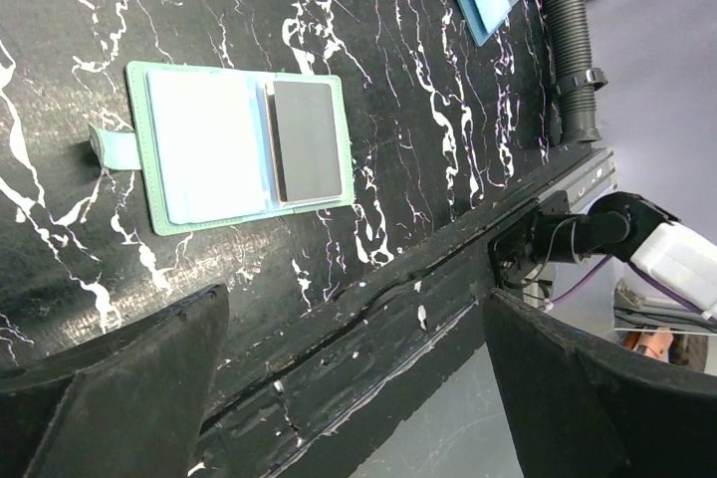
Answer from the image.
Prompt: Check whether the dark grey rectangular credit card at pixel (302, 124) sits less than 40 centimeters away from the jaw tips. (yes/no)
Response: yes

